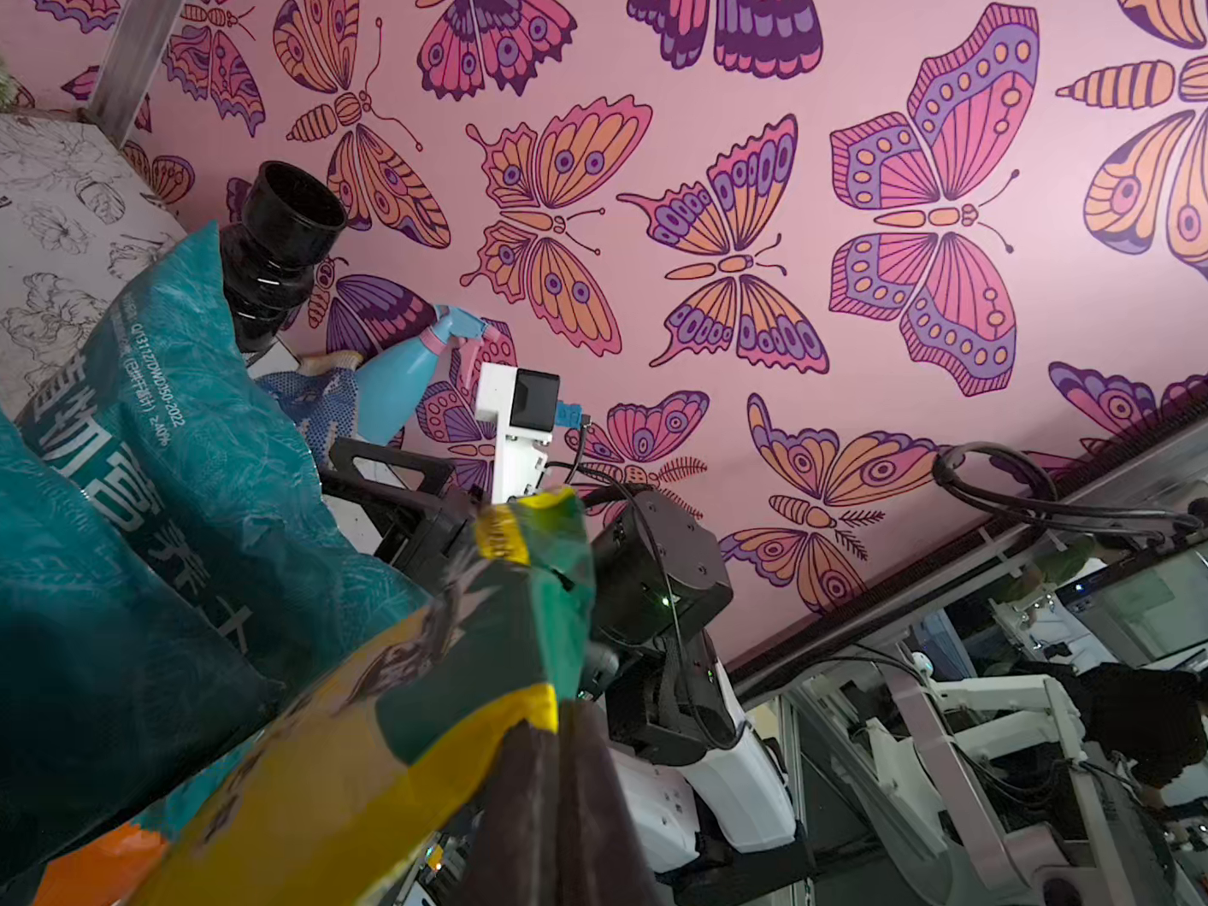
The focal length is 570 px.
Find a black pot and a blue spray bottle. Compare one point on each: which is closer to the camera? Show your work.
Black pot: at (286, 233), depth ~ 54.6 cm
Blue spray bottle: at (394, 376), depth ~ 64.8 cm
Compare the depths: 54.6 < 64.8
Closer: black pot
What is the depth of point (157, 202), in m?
0.682
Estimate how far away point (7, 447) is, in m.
0.173
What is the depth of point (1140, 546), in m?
0.399
